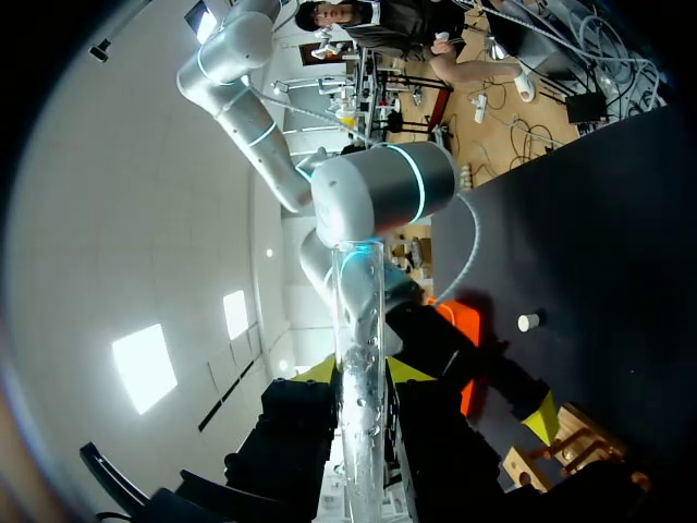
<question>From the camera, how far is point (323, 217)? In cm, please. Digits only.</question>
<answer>22.9</answer>
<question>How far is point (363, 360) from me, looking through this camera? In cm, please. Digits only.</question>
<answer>9.5</answer>
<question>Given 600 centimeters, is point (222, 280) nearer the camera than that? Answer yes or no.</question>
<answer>yes</answer>
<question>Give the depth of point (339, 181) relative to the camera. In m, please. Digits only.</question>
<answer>0.199</answer>
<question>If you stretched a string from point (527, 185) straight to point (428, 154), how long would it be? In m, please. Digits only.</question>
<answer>0.159</answer>
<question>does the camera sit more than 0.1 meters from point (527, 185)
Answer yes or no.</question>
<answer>yes</answer>
